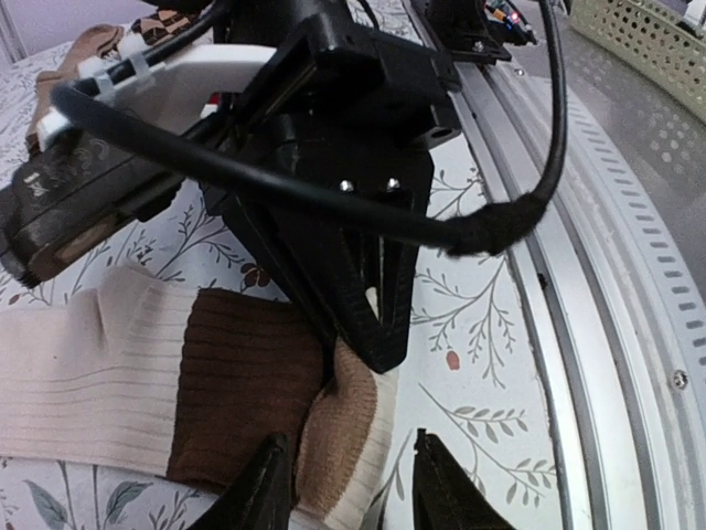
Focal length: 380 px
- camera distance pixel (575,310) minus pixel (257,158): 5.0 cm
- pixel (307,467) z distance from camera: 10.9 cm
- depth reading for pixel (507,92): 27.0 cm
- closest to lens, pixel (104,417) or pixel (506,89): pixel (104,417)
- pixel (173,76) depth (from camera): 8.5 cm
